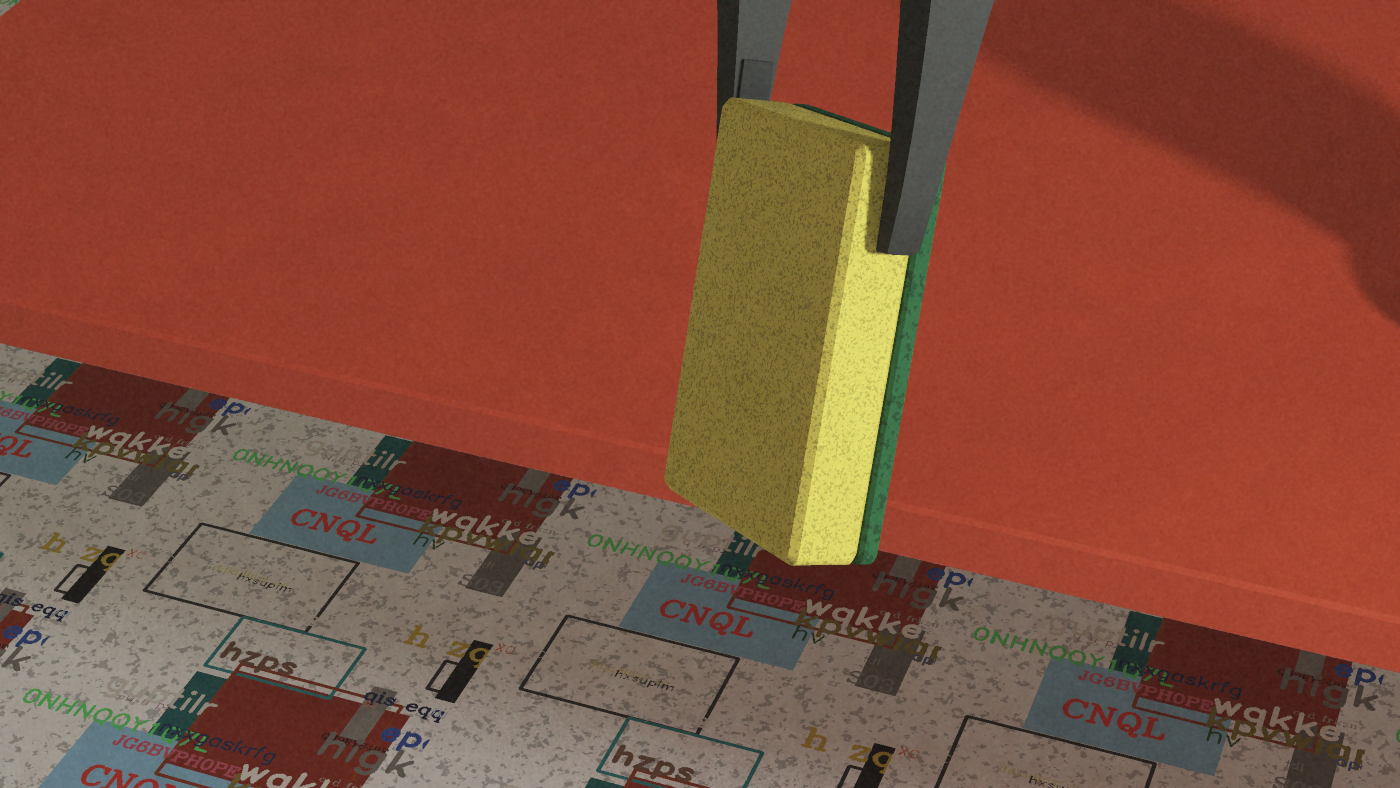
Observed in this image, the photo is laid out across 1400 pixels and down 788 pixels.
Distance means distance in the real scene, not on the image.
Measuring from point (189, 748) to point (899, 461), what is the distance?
3.330 ft

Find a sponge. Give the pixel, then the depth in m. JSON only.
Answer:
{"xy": [796, 336], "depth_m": 0.688}

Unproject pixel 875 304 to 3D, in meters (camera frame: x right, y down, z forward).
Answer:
(0.045, -0.023, 0.679)

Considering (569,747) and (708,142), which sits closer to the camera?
(708,142)

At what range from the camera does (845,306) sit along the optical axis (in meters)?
0.675

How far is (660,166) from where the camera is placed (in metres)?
1.279

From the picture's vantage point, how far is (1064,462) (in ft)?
3.563

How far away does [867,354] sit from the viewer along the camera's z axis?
2.237ft

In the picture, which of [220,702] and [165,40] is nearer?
[165,40]

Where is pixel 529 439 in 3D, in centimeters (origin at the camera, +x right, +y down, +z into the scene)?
(-7.2, 1.9, 111.4)

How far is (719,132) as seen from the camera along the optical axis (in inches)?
28.54

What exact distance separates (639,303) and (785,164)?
1.604 ft

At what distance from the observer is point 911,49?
25.82 inches

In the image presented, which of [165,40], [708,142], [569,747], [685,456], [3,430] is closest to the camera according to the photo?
[685,456]

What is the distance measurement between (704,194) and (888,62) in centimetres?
16.4

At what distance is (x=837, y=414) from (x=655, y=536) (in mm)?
1491

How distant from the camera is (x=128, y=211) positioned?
1.242 metres

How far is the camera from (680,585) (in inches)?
83.30
